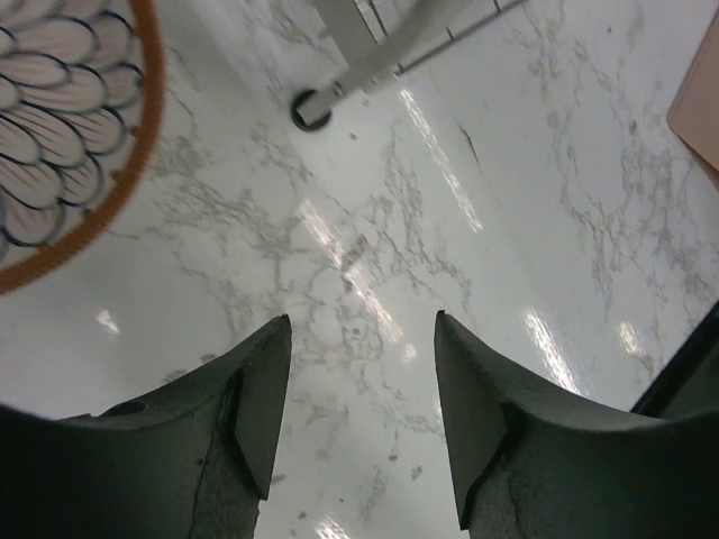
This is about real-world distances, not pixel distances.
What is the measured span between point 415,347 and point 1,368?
22.9 cm

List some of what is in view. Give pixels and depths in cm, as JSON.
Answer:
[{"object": "marble table", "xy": [371, 215], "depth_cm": 28.0}, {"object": "petal plate", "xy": [51, 125], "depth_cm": 19.7}, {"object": "dish rack", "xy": [309, 109], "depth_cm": 23.1}]

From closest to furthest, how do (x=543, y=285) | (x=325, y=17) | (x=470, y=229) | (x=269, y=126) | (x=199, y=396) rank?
(x=199, y=396) < (x=325, y=17) < (x=269, y=126) < (x=470, y=229) < (x=543, y=285)

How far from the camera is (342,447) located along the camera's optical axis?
28.9 centimetres

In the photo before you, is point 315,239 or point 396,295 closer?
point 315,239

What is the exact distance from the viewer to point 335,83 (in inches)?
7.55

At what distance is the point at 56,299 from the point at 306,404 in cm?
14.7

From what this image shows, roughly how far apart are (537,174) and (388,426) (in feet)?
0.715

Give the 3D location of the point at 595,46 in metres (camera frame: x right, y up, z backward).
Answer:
(0.185, 0.180, -0.349)

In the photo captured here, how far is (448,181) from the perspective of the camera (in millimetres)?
303

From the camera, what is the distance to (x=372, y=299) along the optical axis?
0.941ft

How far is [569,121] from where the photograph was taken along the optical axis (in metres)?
0.345

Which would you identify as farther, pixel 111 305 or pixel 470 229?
pixel 470 229

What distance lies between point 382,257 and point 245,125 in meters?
0.115

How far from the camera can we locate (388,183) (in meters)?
0.283

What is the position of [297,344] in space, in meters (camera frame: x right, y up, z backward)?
(-0.042, -0.044, -0.268)

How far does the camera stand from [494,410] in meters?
0.077

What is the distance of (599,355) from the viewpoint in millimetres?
392
